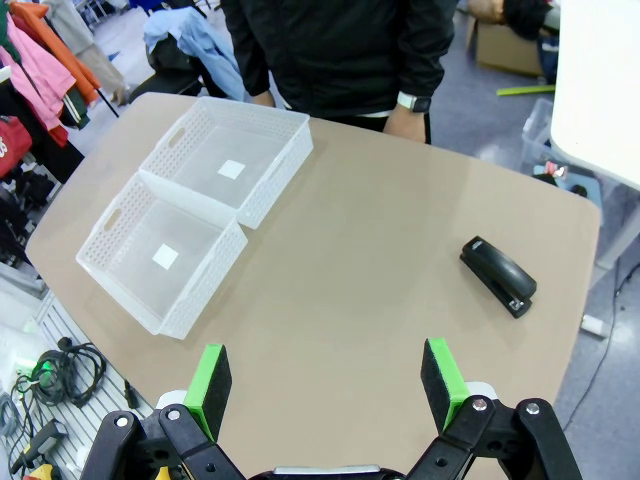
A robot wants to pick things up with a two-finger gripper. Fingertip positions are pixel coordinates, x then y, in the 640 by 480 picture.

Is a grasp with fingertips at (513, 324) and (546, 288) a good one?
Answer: No

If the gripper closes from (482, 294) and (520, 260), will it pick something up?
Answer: Yes

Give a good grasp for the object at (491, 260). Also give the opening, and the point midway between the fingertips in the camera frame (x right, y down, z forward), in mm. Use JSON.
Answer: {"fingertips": [[480, 286], [519, 263]], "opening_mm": 66, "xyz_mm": [234, 36, 432]}

